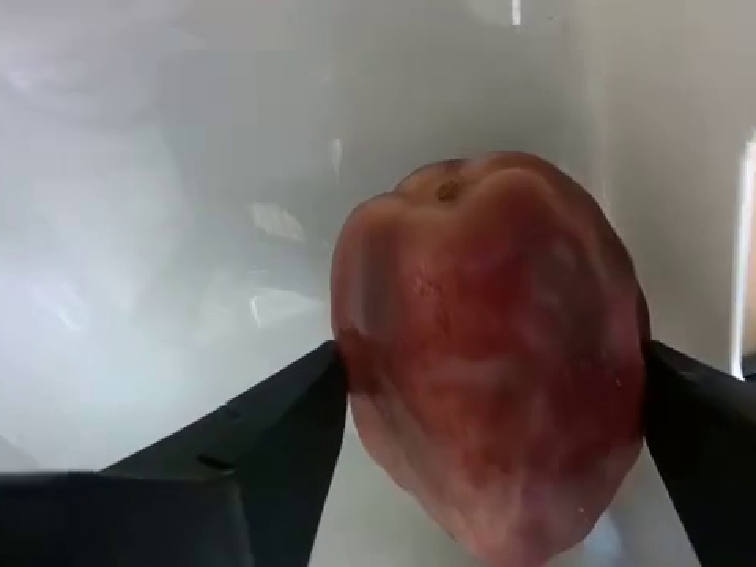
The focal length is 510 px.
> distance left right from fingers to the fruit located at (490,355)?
Left 0.5 centimeters
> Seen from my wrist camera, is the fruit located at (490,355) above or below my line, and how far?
Up 1.7 centimeters
